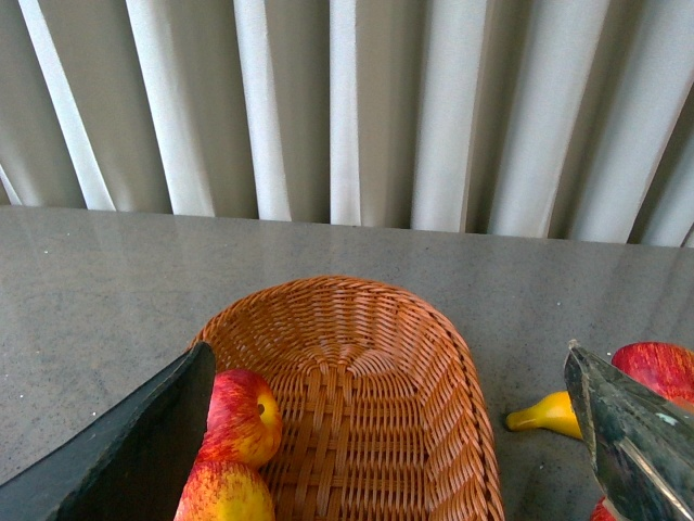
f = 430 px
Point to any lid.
This photo doesn't show any lid.
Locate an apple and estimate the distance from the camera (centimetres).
[655, 369], 34.9 cm
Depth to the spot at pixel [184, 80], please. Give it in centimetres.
approx. 58.4 cm
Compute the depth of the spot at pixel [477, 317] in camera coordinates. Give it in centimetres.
approx. 50.2 cm
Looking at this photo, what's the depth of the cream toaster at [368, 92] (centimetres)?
I can't spot any cream toaster.
